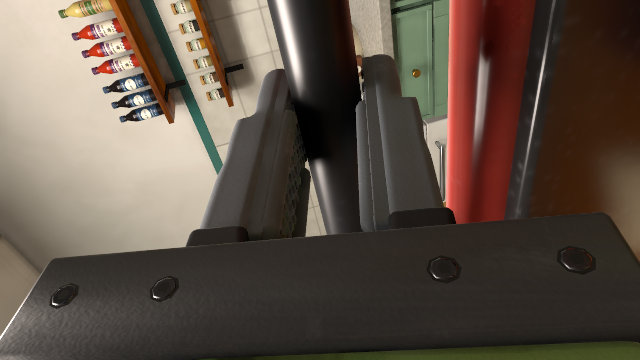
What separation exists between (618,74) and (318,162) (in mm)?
100

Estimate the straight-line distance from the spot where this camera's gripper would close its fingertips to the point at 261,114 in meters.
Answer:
0.038

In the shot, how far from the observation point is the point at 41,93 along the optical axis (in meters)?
1.816

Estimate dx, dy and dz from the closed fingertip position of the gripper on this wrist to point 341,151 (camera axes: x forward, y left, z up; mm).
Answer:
(-15, -2, -20)

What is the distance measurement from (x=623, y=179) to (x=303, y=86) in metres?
0.139

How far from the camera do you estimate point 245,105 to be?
2.060 meters

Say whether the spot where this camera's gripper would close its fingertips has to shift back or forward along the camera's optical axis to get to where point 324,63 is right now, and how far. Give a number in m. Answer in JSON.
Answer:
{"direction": "back", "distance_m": 0.035}

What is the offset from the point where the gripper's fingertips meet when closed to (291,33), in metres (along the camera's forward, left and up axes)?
(-0.039, 0.012, 0.009)

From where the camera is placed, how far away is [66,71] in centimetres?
178.6

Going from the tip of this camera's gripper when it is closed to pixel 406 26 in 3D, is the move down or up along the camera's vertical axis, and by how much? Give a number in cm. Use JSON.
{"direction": "up", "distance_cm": 45.9}

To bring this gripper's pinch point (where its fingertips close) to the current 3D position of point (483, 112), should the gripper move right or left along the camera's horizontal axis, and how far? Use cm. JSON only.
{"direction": "right", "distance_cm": 5.4}

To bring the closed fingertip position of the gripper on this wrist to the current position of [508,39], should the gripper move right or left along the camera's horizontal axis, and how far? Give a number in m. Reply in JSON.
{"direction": "right", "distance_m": 0.054}

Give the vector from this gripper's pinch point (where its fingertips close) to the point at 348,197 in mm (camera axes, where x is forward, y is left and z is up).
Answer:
(-2, -5, -35)

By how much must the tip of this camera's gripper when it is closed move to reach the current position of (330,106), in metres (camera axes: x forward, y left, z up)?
(-0.026, 0.002, -0.008)

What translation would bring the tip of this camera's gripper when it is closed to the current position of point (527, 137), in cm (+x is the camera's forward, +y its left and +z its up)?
(-0.3, -6.7, -1.4)

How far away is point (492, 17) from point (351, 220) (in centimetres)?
8.1

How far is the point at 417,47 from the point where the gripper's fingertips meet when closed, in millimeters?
1352

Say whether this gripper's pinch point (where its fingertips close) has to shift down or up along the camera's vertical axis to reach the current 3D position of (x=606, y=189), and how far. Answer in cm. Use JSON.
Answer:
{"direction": "down", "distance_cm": 3.3}

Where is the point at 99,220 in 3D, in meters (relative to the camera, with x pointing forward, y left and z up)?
(2.283, 1.189, -0.218)

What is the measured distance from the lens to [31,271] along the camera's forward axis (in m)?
2.346
